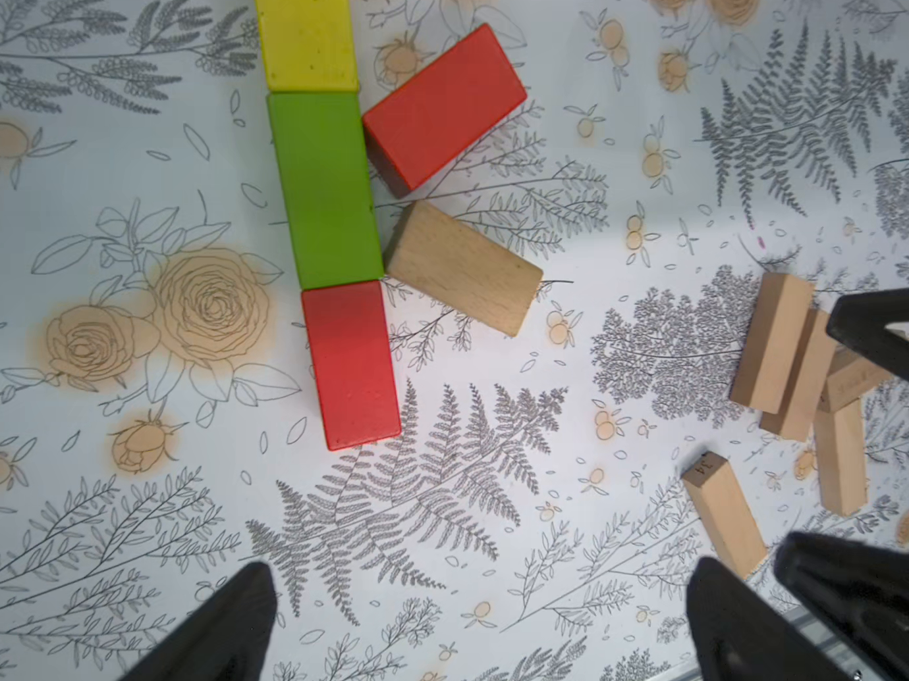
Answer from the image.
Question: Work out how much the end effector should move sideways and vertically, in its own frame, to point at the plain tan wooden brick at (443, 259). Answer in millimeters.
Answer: Move the gripper 12 mm left and 34 mm up.

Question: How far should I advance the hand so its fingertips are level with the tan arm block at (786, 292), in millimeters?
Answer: 171 mm forward.

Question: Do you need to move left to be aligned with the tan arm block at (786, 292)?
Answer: no

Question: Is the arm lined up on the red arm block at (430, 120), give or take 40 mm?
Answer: no

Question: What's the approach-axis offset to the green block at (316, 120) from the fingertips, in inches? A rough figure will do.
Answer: Around 4 in forward.

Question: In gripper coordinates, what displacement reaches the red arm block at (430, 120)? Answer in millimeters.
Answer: In the gripper frame, the offset from the fingertips to the red arm block at (430, 120) is 16 mm left, 79 mm up and 114 mm forward.

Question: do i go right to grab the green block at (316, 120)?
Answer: no

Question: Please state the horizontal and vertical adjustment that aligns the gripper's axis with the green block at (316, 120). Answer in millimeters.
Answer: To center the green block at (316, 120) on the tool axis, the gripper moves 53 mm left and 80 mm up.

